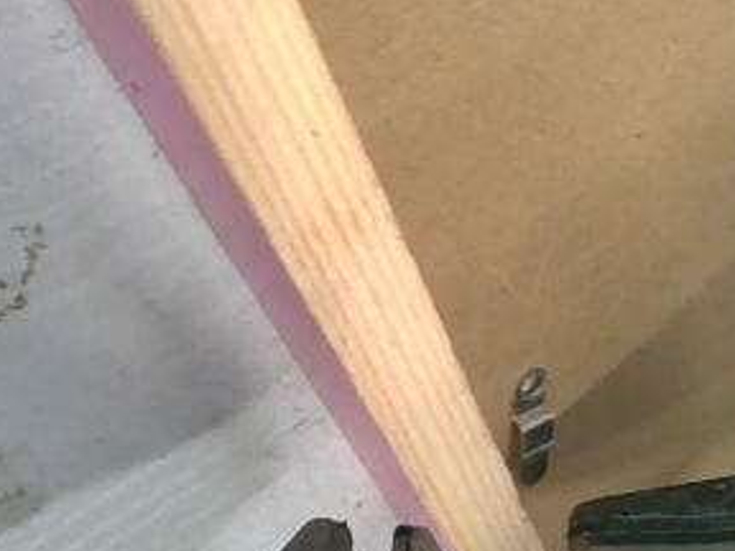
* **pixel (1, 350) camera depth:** 133 millimetres
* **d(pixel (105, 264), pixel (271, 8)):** 40 millimetres
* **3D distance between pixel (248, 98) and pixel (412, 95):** 32 millimetres
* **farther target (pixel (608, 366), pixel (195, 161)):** Pixel (608, 366)
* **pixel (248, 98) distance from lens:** 117 millimetres
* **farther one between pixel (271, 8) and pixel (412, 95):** Pixel (412, 95)
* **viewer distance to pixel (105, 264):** 137 millimetres
